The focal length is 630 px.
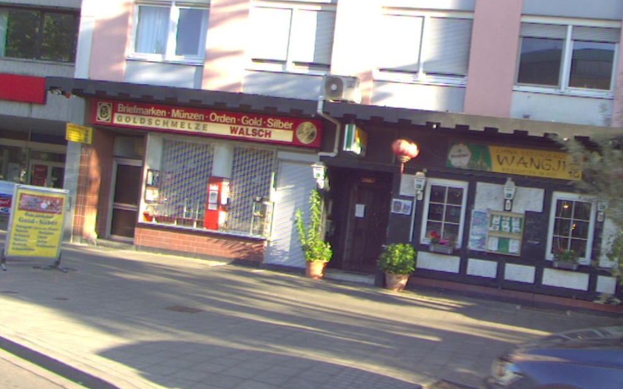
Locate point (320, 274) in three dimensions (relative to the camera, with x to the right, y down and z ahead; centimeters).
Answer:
(23, 177, 1444)

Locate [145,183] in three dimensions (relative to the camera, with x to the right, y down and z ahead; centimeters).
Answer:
(-401, -22, 1648)

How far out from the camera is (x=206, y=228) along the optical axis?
16.1m

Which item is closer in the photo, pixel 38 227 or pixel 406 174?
pixel 38 227

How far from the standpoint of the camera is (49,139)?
3197cm

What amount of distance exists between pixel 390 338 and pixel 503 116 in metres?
7.21

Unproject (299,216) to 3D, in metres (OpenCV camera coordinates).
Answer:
(-0.24, 0.49, 14.56)

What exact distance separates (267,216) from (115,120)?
462 cm

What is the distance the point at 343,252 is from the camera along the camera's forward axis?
51.8ft

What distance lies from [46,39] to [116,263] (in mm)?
20508

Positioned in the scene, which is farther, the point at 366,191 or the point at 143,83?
the point at 143,83

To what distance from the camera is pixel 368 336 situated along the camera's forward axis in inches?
331

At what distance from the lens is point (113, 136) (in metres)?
17.9

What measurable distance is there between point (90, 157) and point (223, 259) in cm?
443

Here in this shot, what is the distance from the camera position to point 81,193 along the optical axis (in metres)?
17.3

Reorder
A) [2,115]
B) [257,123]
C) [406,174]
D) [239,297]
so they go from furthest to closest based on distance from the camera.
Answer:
[2,115]
[257,123]
[406,174]
[239,297]

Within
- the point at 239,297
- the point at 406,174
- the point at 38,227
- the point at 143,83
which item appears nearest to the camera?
the point at 239,297

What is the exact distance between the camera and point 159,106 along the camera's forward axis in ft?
54.7

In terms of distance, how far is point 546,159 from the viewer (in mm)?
13234

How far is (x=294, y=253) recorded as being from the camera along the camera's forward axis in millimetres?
15344

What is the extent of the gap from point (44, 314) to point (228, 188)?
847 cm

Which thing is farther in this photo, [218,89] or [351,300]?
[218,89]

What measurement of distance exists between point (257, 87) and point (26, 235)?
6.26m
